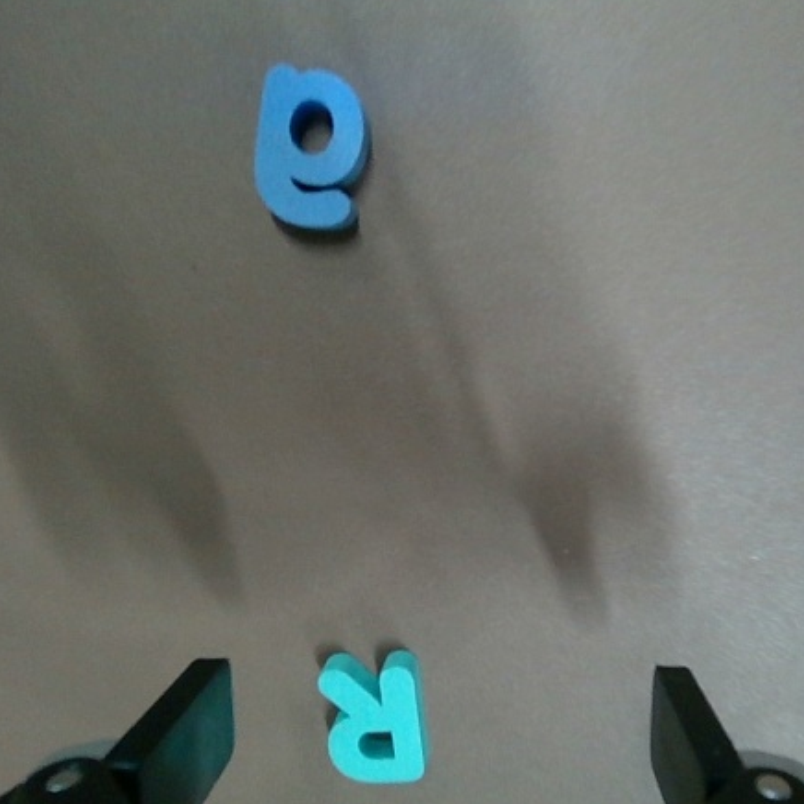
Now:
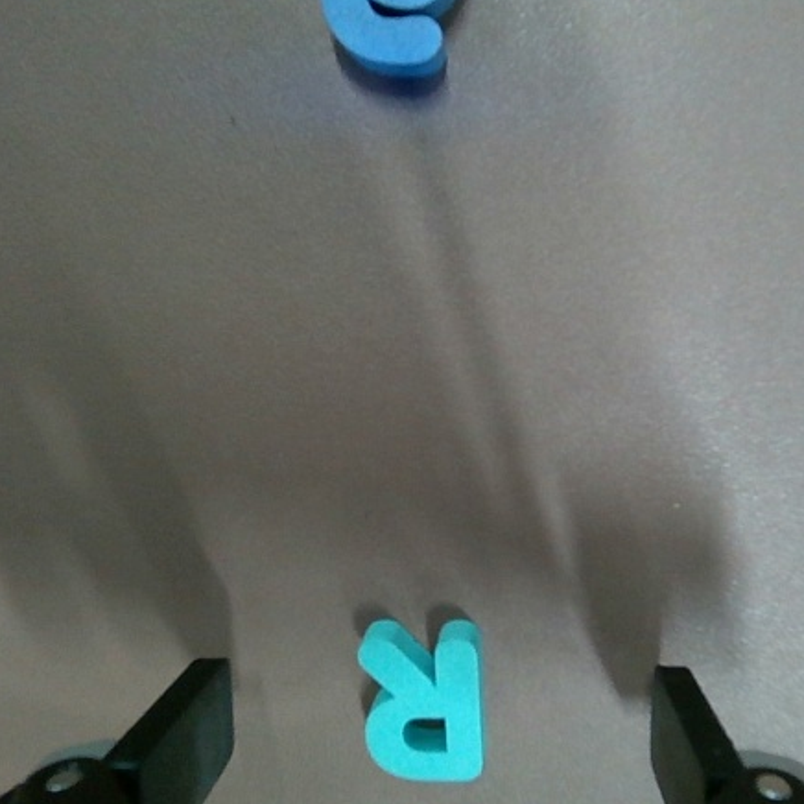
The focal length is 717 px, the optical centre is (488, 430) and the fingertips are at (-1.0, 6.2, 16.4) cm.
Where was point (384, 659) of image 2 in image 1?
[339, 685]
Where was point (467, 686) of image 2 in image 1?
[407, 705]
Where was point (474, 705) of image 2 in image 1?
[414, 719]
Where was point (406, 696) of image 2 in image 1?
[359, 714]
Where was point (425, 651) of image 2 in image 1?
[373, 678]
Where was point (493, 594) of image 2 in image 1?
[426, 626]
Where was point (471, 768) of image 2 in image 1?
[415, 770]
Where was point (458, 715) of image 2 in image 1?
[401, 728]
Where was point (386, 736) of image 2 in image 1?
[345, 748]
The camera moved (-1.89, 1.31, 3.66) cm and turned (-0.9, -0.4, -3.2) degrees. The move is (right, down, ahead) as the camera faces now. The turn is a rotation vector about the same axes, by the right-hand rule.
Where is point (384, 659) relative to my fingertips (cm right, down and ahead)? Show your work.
Match in image 1: (339, 685)
Lens distortion: small
Corrected for the turn = (339, 685) rotated by (0.9, 0.4, 3.2) degrees = (331, 664)
Parallax in x = 331 - 384 = -53 px
Pixels from centre = 331 - 488 = -157 px
Depth = (focal length * move right - pixels from centre * move ahead) / parallax = (717 * (-1.89) - (-157) * 3.66) / (-53) = (-1355.13 - (-574.62)) / (-53) = -780.51 / (-53) = 14.7 cm
Right of the camera = (x - centre x) * depth / focal length = (384 - 488) * 14.7 / 717 = -2.1 cm
Down from the camera = (y - centre y) * depth / focal length = (659 - 430) * 14.7 / 717 = 4.7 cm
Offset = (right, down, depth) - fingertips = (-2.1, 4.7, 14.7) - (-1.0, 6.2, 16.4) = (-1.1, -1.5, -1.7) cm
If I closed now, would that point be between the fingertips? maybe
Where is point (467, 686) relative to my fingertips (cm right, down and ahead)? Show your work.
Match in image 1: (407, 705)
Lens distortion: small
Corrected for the turn = (407, 705) rotated by (0.9, 0.4, 3.2) degrees = (398, 687)
Parallax in x = 398 - 467 = -69 px
Pixels from centre = 398 - 488 = -90 px
Depth = (focal length * move right - pixels from centre * move ahead) / parallax = (717 * (-1.89) - (-90) * 3.66) / (-69) = (-1355.13 - (-329.4)) / (-69) = -1025.73 / (-69) = 14.9 cm
Right of the camera = (x - centre x) * depth / focal length = (467 - 488) * 14.9 / 717 = -0.4 cm
Down from the camera = (y - centre y) * depth / focal length = (686 - 430) * 14.9 / 717 = 5.3 cm
Offset = (right, down, depth) - fingertips = (-0.4, 5.3, 14.9) - (-1.0, 6.2, 16.4) = (0.6, -0.9, -1.5) cm
If I closed now, would that point be between the fingertips? yes
